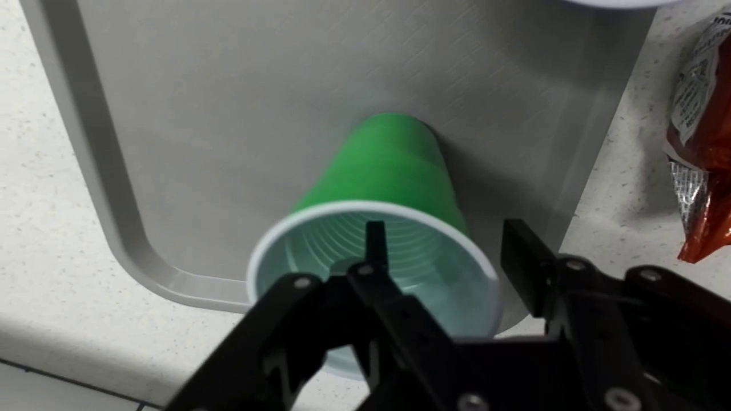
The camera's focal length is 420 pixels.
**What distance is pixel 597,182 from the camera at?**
I'd estimate 0.250 m.

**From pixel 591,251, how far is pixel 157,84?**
Around 0.293 m, point to point.

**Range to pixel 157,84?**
0.244 m.

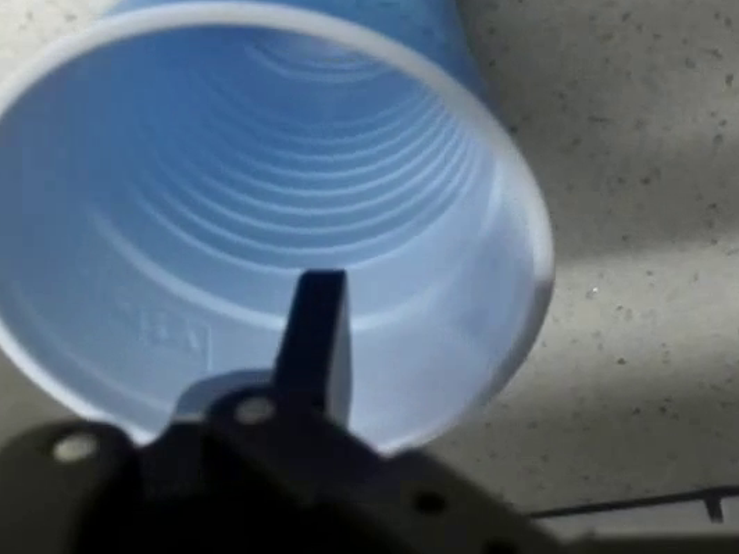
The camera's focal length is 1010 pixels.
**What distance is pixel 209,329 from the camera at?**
I'd estimate 0.204 m.

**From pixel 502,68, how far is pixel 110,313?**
Around 0.126 m, point to point.

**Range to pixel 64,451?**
0.110 m.

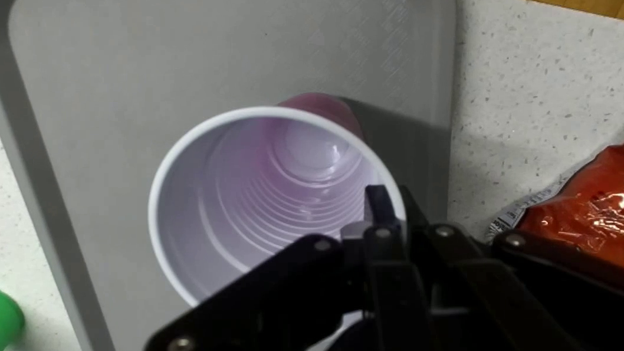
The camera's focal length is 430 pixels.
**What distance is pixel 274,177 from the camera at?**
I'd estimate 0.239 m.

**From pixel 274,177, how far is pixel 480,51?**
Around 0.138 m, point to point.

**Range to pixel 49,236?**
0.335 m.

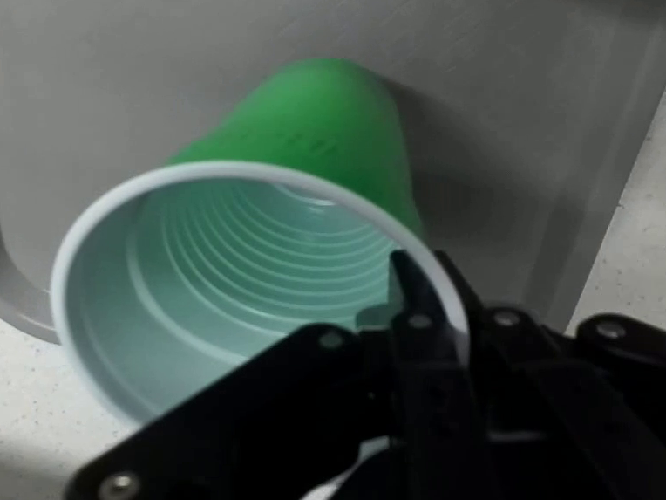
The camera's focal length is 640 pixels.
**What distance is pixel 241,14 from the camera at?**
I'd estimate 0.249 m.

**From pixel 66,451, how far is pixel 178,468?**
Around 0.379 m, point to point.

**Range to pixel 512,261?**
0.313 m.

